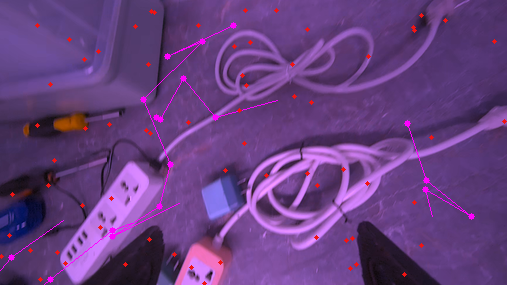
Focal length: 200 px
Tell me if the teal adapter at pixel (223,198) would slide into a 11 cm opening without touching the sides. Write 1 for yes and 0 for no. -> 1
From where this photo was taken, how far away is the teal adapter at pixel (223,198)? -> 25.6 cm
